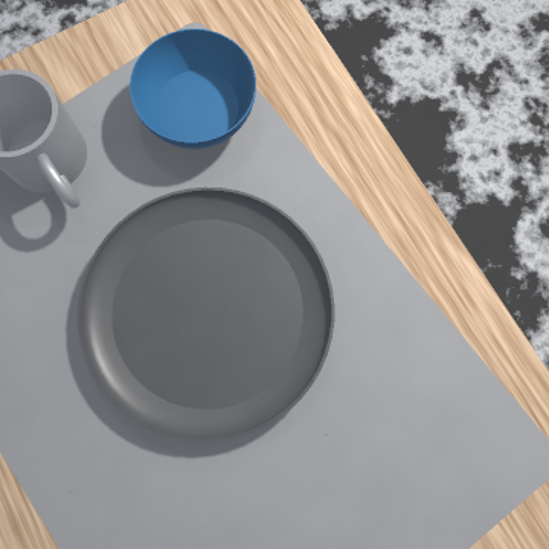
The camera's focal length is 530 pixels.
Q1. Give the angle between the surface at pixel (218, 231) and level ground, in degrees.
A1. 0°.

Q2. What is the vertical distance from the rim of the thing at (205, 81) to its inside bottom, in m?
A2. 0.037m.

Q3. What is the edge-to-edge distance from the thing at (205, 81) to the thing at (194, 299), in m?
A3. 0.033m.

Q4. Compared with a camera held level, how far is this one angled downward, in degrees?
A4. 77°.

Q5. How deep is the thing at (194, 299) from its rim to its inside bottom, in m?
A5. 0.015m.

